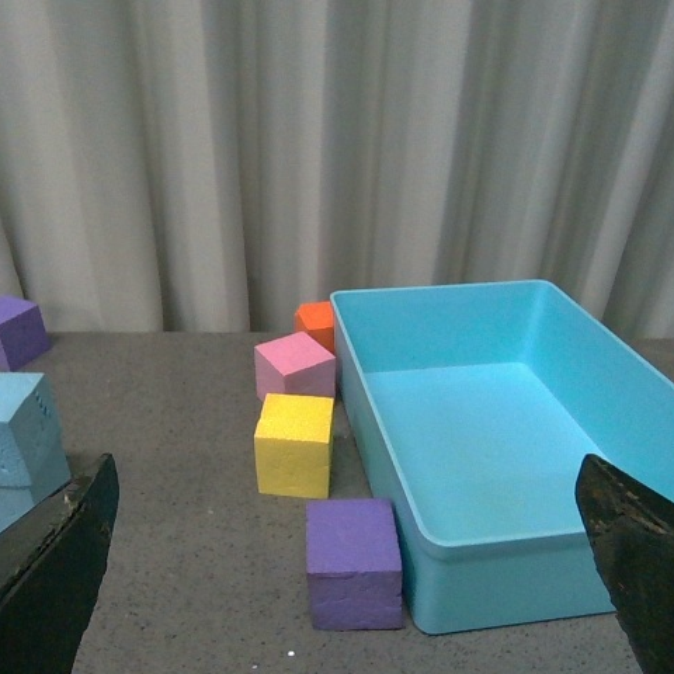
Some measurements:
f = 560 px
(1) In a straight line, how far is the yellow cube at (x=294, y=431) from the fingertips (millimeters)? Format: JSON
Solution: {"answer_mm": 341}
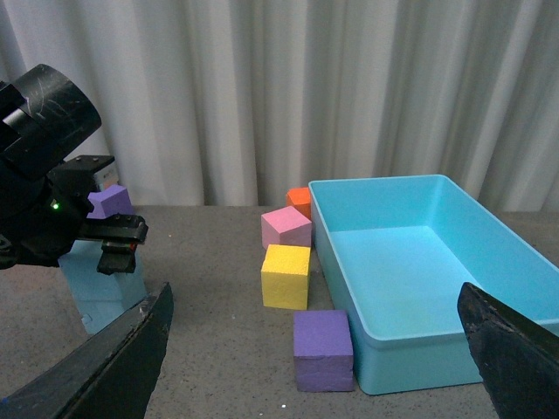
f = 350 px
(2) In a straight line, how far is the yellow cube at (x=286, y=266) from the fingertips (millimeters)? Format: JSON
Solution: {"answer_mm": 344}
